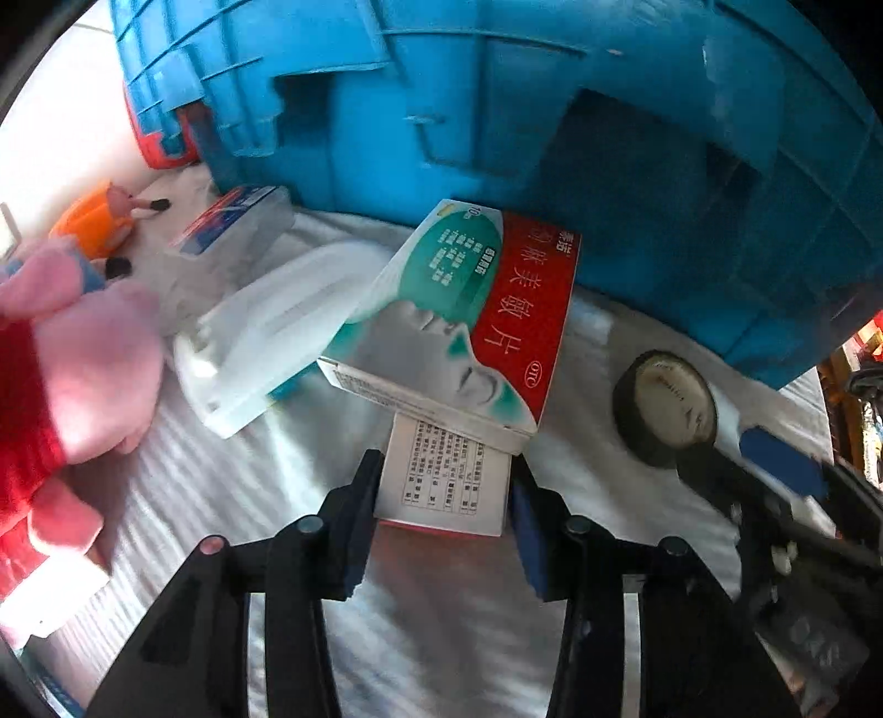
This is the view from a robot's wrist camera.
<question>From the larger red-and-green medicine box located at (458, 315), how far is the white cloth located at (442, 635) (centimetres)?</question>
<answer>Roughly 11.3 cm.</answer>
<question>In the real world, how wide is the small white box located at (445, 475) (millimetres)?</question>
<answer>Just about 39 mm.</answer>
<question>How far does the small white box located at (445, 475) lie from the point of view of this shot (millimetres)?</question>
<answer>About 100 mm.</answer>
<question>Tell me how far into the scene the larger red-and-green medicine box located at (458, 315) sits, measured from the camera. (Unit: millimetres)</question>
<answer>111 mm.</answer>
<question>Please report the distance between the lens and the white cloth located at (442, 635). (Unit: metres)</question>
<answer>About 0.094 m from the camera.</answer>
